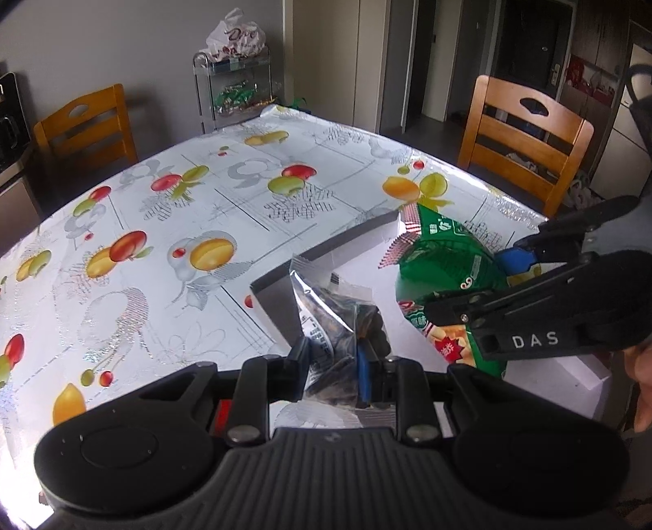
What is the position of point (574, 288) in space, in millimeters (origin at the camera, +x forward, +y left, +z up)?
(90, -96, -6)

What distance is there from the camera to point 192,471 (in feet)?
0.147

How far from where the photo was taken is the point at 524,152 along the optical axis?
78.3 cm

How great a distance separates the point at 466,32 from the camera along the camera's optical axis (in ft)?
7.198

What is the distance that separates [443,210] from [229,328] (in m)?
0.311

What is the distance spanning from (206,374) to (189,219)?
1.119ft

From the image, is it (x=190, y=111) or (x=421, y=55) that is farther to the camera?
(x=421, y=55)

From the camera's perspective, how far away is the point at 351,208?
390 mm

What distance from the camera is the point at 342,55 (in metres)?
1.848

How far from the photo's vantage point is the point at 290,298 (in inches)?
11.08

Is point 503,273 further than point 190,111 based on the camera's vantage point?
No

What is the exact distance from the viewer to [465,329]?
6.73 inches

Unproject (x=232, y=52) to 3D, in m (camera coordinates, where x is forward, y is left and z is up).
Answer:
(0.966, 0.411, 0.918)

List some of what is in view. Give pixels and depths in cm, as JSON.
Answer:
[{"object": "shallow white tray", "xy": [322, 255], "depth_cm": 29.5}, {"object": "fruit-print cloth", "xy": [163, 228], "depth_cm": 36.1}]

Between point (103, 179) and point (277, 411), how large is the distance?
4.253 ft

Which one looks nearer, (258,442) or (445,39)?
(258,442)

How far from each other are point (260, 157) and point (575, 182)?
9.898ft

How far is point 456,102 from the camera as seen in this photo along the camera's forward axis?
9.321 ft
